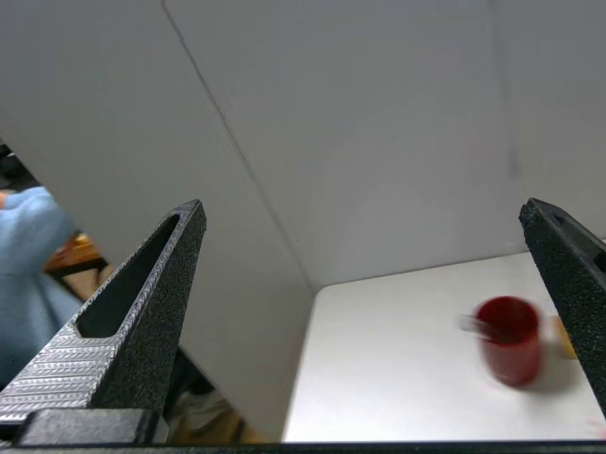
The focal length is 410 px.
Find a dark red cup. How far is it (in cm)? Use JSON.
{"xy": [512, 354], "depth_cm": 47.8}
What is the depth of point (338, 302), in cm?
76.4
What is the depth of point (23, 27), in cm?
59.3
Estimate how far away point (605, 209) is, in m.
0.626
